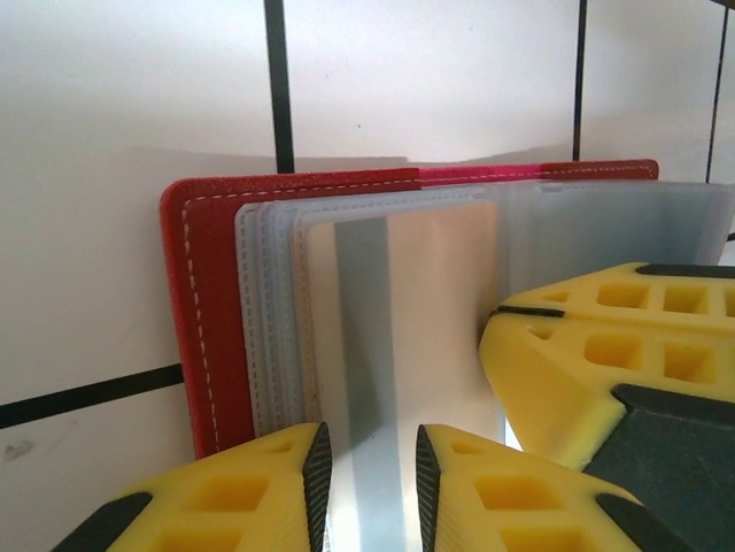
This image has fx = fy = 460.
How should I move, left or right, to get my gripper in line with the red folding card holder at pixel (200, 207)?
left
To get the red folding card holder straight ahead of the gripper, up or down in its camera view?
up
Find the depth of the red folding card holder. Give it in mm.
78
